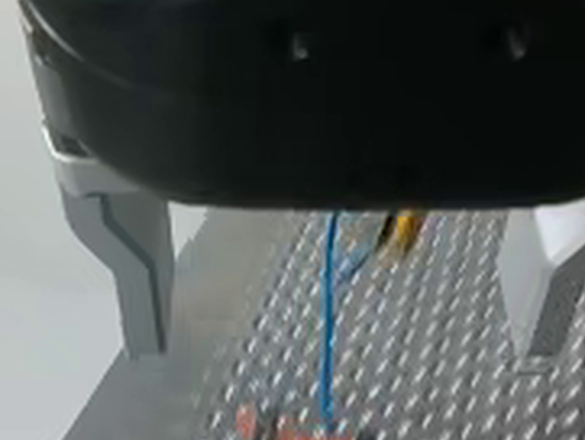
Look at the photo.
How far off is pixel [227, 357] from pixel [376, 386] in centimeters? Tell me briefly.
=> My estimate is 8.0 centimeters.
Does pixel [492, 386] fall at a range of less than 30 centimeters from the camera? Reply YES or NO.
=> NO.
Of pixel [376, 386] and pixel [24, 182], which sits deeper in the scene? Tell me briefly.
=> It's pixel [24, 182].
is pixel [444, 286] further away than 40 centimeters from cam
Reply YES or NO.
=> YES.
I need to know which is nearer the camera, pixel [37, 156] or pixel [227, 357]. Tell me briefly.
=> I'd say pixel [227, 357].
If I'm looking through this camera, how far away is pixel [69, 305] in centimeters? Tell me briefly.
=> About 160.8 centimeters.
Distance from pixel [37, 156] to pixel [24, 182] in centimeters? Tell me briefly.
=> About 6.0 centimeters apart.
